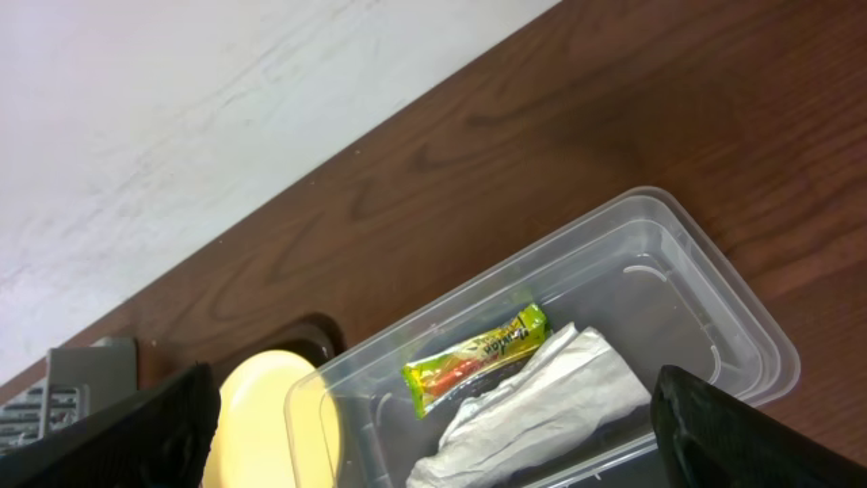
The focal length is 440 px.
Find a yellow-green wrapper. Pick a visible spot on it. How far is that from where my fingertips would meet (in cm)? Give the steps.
Where the fingertips would meet: at (428, 403), depth ≈ 9.5 cm
Yellow-green wrapper: at (501, 346), depth ≈ 35.4 cm
Forward = object depth − fingertip depth = 35.4 − 9.5 = 25.9 cm
Right of the fingertips ≈ 5.8 cm
Down from the fingertips ≈ 4.9 cm
Total distance = √(forward² + right² + down²) = √(25.9² + 5.8² + 4.9²) = 27.0 cm
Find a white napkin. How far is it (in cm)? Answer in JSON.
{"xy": [576, 388], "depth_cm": 32.1}
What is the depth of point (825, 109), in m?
0.323
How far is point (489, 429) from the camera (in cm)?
34.0
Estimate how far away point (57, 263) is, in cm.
55.6
